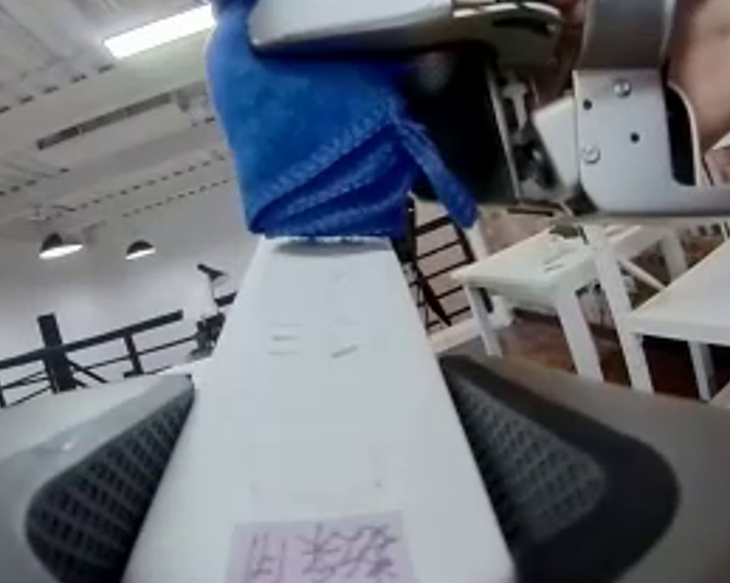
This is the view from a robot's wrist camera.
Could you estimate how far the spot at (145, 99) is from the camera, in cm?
Maybe 268.8 cm.

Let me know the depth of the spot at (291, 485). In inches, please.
I'd say 3.2 in.

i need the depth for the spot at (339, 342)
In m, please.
Its depth is about 0.118 m.

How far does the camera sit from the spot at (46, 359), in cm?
Maybe 303.5 cm.

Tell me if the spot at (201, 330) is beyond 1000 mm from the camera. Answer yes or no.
yes

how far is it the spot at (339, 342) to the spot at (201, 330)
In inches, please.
Roughly 92.0 in.

